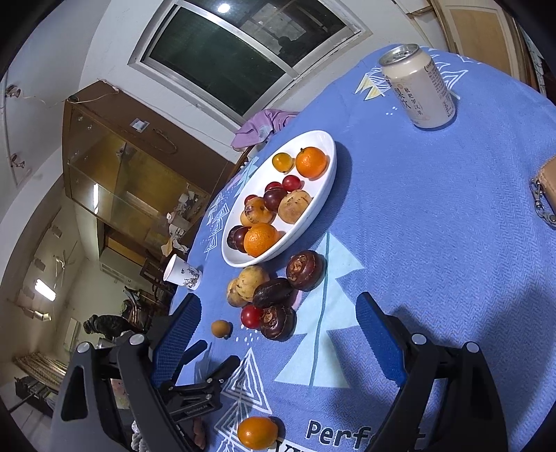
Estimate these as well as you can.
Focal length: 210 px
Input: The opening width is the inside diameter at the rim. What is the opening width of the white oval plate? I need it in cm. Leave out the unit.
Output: 24.8
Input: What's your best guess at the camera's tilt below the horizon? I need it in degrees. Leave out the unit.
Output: 29
